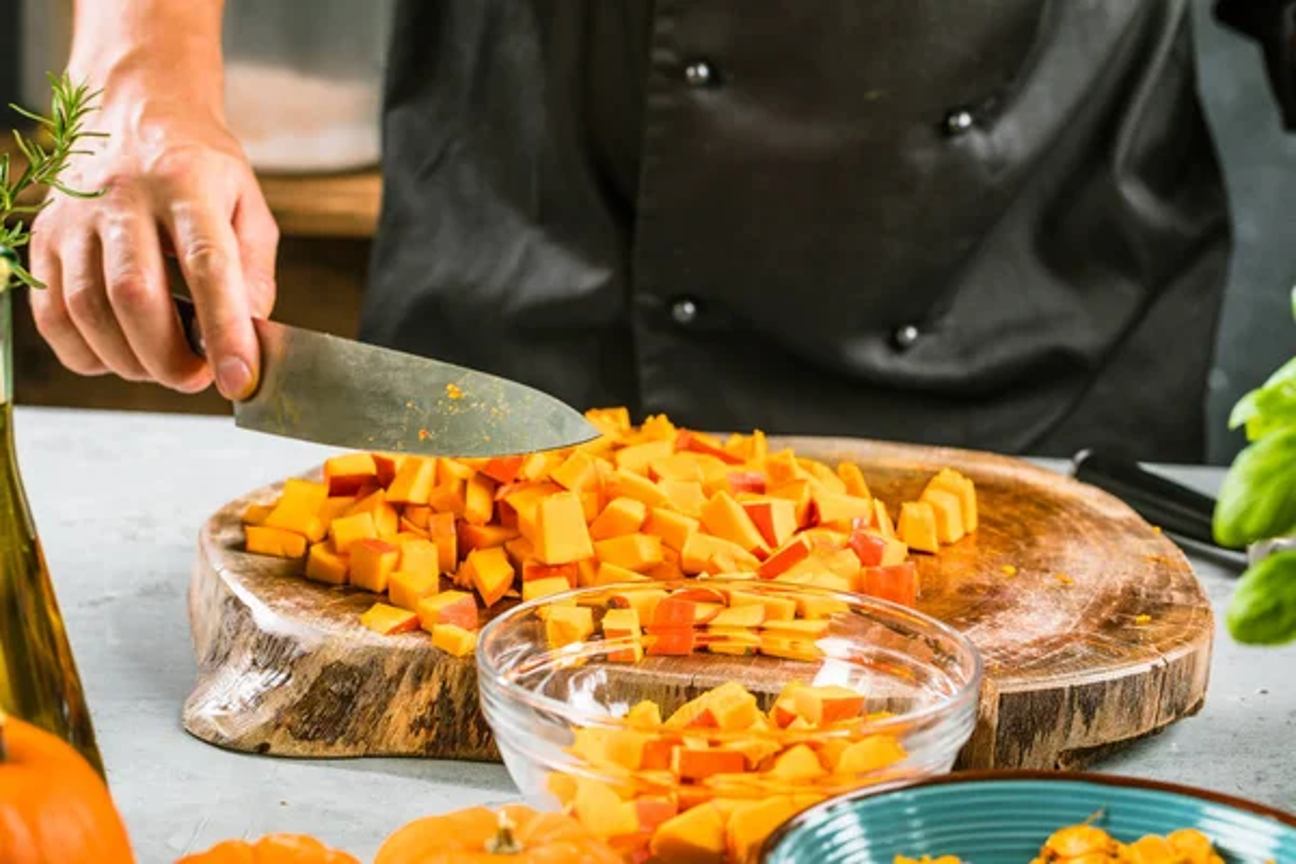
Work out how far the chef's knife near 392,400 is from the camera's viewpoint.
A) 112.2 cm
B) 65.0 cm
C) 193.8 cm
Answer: A
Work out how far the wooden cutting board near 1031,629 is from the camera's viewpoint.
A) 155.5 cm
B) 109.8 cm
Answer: B
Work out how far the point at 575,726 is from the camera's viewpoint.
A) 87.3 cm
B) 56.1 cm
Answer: A
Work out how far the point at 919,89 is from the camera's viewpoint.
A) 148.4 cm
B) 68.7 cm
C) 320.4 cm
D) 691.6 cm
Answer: A
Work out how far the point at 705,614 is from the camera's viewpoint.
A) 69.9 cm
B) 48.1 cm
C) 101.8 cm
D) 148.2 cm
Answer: C
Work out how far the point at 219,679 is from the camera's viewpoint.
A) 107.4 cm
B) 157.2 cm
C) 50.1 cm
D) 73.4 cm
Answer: A
